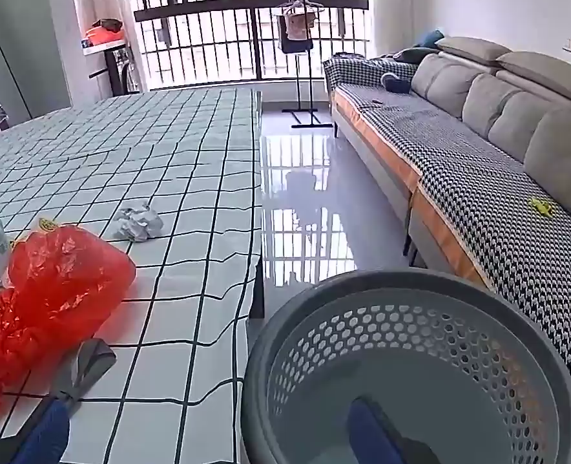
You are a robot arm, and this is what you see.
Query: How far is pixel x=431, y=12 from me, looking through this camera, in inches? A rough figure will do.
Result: 117in.
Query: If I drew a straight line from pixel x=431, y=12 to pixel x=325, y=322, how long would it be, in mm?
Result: 3568mm.
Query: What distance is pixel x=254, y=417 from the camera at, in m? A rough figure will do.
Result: 0.22m.
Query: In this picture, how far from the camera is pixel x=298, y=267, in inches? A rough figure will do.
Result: 63in.
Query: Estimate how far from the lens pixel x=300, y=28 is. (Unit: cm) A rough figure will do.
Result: 304cm.
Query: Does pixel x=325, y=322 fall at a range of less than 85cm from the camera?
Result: Yes.
